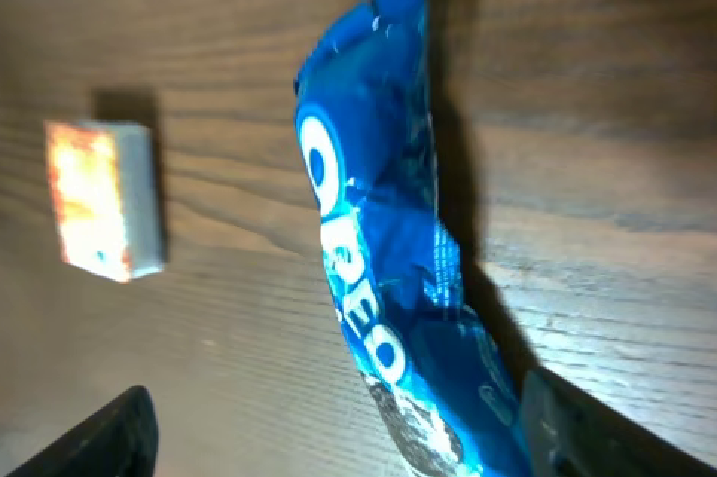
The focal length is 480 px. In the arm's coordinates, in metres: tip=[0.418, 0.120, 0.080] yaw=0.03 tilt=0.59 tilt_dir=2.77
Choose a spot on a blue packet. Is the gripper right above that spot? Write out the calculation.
Blue packet: at (423, 346)
Going straight down, the gripper lands at: (438, 317)
Offset right in the image ~ -0.001 m
Offset up in the image ~ -0.007 m
Image right, in the arm's axes = (cos(yaw), sin(yaw)) = (cos(0.03), sin(0.03)) = (1.000, 0.030)
Image up, in the arm's axes = (-sin(yaw), cos(yaw)) = (-0.030, 1.000)
Move = offset right * image right + offset up * image up = -0.001 * (1.000, 0.030) + (-0.007) * (-0.030, 1.000) = (-0.001, -0.007) m
New position = tip + move = (0.418, 0.120) + (-0.001, -0.007) = (0.417, 0.113) m
Distance to move = sqrt((-0.001)**2 + (-0.007)**2) = 0.007 m
Lined up (within 0.02 m)? 0.007 < 0.02, so yes
